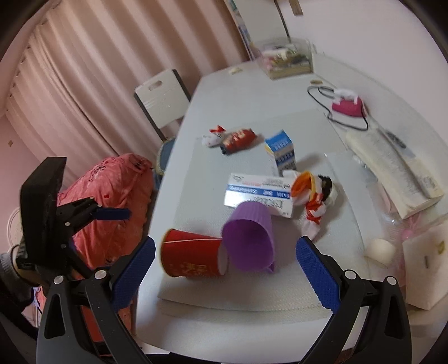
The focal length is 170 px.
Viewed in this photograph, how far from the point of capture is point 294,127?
0.355 m

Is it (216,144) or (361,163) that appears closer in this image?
(361,163)

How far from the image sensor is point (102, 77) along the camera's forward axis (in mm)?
978

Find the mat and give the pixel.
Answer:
(196, 174)

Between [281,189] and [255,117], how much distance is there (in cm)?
28.0

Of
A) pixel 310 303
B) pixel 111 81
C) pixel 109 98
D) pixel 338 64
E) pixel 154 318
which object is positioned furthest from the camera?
pixel 109 98

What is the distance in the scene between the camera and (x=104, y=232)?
0.882m

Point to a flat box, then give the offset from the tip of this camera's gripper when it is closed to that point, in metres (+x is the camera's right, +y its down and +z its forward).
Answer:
[257,193], offset (0.050, -0.031, 0.123)

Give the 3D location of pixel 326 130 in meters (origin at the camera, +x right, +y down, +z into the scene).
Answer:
(0.224, -0.128, 0.311)

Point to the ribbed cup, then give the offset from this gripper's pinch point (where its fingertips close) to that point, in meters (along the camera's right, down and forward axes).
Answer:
(249, 238), offset (0.034, 0.027, 0.091)

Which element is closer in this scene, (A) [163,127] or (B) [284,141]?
(B) [284,141]

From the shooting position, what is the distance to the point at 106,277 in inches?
2.52

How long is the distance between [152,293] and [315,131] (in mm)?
450

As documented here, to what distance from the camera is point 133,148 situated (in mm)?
1598

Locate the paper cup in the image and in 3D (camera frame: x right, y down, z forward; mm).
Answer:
[192,257], at (-38, 83, 199)

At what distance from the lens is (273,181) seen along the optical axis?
243 mm

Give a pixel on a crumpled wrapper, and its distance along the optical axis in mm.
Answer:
(310, 196), 186 mm

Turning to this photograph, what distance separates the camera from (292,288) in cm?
17.9

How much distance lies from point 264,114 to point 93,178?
1.413 m

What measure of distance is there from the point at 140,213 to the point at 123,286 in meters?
1.365

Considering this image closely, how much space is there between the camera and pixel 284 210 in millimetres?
227

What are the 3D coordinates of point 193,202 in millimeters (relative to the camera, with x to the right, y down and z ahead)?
(-56, 24, 332)
